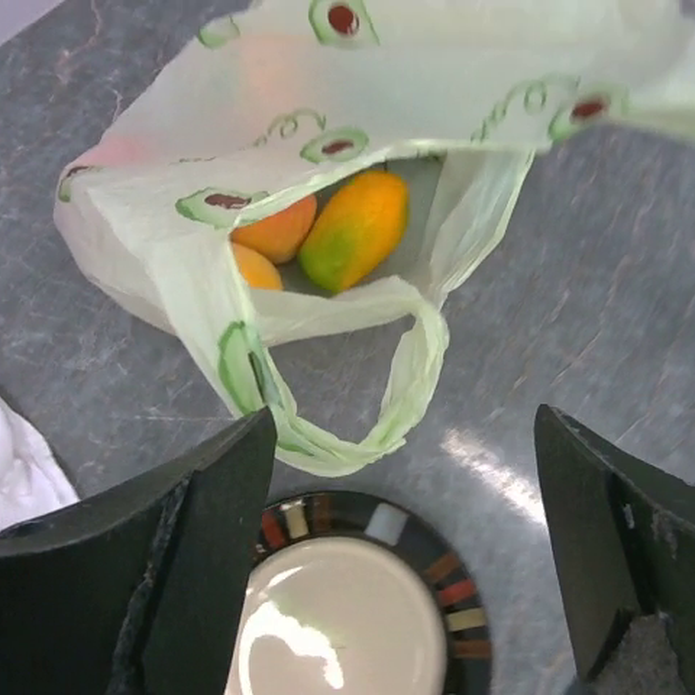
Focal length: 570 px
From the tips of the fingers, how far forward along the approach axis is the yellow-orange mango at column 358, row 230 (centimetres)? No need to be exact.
~26cm
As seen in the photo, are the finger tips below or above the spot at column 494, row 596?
above
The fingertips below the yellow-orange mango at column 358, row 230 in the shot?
yes
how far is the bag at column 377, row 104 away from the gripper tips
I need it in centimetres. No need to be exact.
~29cm
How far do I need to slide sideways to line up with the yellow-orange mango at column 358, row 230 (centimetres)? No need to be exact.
left: 4cm
